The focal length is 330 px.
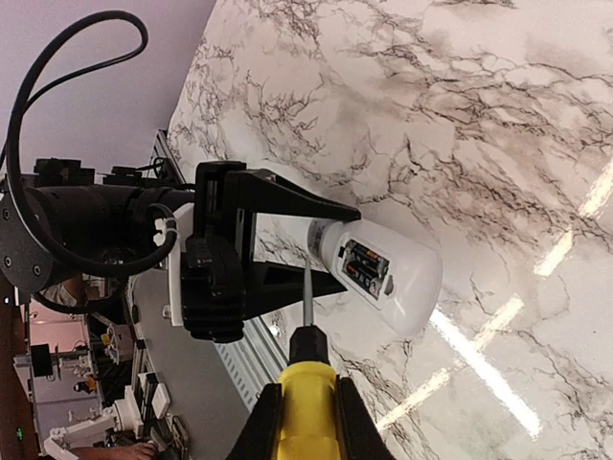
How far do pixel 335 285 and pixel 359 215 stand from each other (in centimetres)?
4.9

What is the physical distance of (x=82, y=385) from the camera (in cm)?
274.5

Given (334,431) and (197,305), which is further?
(197,305)

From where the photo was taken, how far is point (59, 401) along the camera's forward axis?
2455 millimetres

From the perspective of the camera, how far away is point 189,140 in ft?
1.820

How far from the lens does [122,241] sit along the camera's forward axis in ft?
0.667

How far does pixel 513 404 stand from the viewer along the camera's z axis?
0.164 metres

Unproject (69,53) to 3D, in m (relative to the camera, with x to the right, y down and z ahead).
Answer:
(-0.448, -0.340, 0.475)

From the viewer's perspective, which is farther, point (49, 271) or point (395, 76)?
point (395, 76)

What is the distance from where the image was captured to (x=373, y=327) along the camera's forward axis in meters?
0.257

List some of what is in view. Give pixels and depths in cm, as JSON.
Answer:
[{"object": "batteries", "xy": [369, 269], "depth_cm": 17.4}, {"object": "yellow-handled screwdriver", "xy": [308, 383], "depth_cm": 8.5}]

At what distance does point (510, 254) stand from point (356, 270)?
10.0cm

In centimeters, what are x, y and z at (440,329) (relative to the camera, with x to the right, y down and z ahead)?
(10.0, 7.2, 21.3)

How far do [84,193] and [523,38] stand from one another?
0.977ft

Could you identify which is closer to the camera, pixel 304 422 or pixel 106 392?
pixel 304 422

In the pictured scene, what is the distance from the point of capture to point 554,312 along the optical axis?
0.153m

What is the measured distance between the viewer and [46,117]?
0.530 meters

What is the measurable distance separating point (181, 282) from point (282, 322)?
0.780 feet
